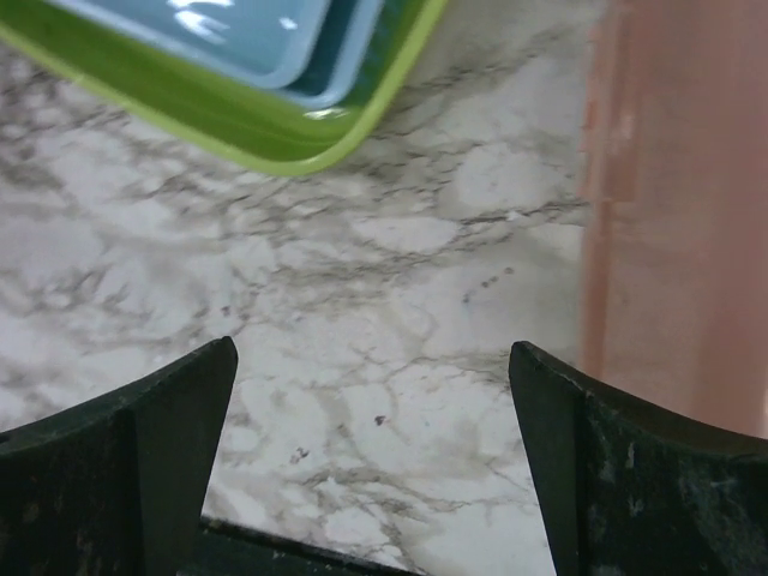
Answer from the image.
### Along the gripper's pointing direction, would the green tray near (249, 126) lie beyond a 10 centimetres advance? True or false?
true

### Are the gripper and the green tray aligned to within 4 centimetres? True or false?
false

